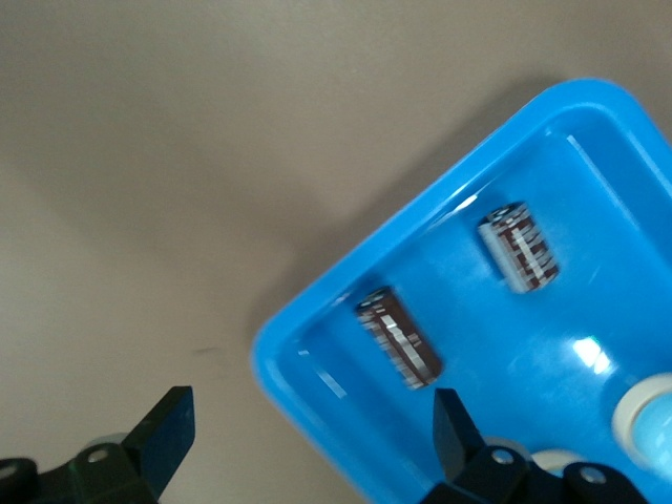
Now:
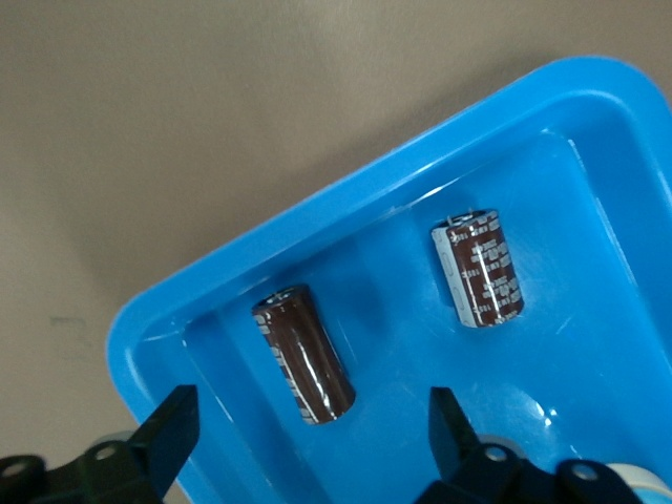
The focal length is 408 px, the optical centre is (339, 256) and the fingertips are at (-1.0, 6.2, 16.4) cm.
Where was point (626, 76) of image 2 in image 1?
[602, 89]
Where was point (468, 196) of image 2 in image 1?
[500, 194]
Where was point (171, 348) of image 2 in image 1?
[294, 354]
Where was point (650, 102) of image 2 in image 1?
[624, 103]
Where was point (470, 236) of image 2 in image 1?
[509, 227]
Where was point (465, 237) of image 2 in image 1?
[505, 229]
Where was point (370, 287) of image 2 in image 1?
[436, 277]
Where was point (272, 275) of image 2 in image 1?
[360, 284]
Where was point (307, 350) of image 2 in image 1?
[402, 335]
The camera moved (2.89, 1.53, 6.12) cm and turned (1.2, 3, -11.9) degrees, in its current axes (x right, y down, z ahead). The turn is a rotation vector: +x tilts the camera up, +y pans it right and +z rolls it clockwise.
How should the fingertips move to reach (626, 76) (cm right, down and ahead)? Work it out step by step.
Match in image 1: (602, 89)
Lens distortion: small
Without the rotation = (602, 89) rotated by (-1.2, -3, 11.9) degrees = (598, 157)
Disparity in y = 157 - 76 = 81 px
Pixels from centre = 157 - 256 = -99 px
Depth = (focal length · move down - pixels from centre · move ahead) / disparity = (408 · 1.53 - (-99) · 6.12) / 81 = (624.24 - (-605.88)) / 81 = 1230.12 / 81 = 15.2 cm
Right of the camera = (x - centre x) · depth / focal length = (626 - 339) · 15.2 / 408 = 10.7 cm
Down from the camera = (y - centre y) · depth / focal length = (76 - 256) · 15.2 / 408 = -6.7 cm
Offset = (right, down, depth) - fingertips = (10.7, -6.7, 15.2) - (-1.0, 6.2, 16.4) = (11.7, -12.9, -1.2) cm
Between the fingers? no
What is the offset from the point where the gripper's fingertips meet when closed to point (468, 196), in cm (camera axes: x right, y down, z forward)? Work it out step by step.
Match in image 1: (500, 194)
Lens distortion: small
Without the rotation = (500, 194) rotated by (-1.2, -3, 11.9) degrees = (484, 235)
Disparity in y = 235 - 196 = 39 px
Pixels from centre = 235 - 256 = -21 px
Depth = (focal length · move down - pixels from centre · move ahead) / disparity = (408 · 1.53 - (-21) · 6.12) / 39 = (624.24 - (-128.52)) / 39 = 752.76 / 39 = 19.3 cm
Right of the camera = (x - centre x) · depth / focal length = (468 - 339) · 19.3 / 408 = 6.1 cm
Down from the camera = (y - centre y) · depth / focal length = (196 - 256) · 19.3 / 408 = -2.8 cm
Offset = (right, down, depth) - fingertips = (6.1, -2.8, 19.3) - (-1.0, 6.2, 16.4) = (7.1, -9.0, 2.9) cm
Between the fingers? no
